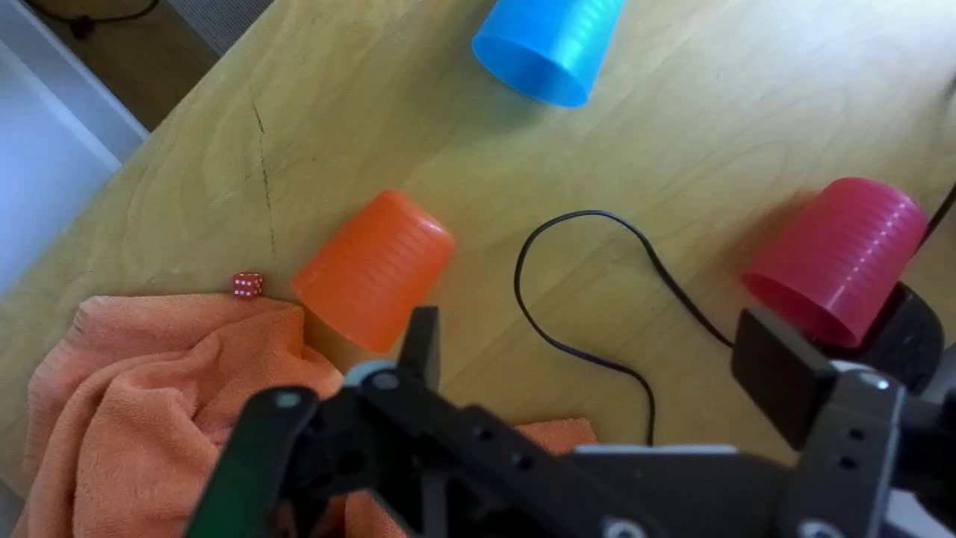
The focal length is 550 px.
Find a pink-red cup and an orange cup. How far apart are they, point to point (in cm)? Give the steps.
Pink-red cup: pixel (845, 253), depth: about 30.4 cm
Orange cup: pixel (376, 270), depth: about 31.8 cm
Difference across the image: about 26.2 cm
Depth difference = 31.8 - 30.4 = 1.4 cm
Distance = sqrt(difference across the image^2 + depth difference^2) = sqrt(26.2^2 + 1.4^2) = 26.2 cm
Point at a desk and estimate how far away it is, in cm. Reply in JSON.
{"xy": [687, 150], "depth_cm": 36.6}
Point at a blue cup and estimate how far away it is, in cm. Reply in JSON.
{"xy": [557, 49], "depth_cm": 28.8}
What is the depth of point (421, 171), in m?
0.373
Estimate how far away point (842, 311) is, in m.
0.301
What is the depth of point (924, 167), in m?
0.362
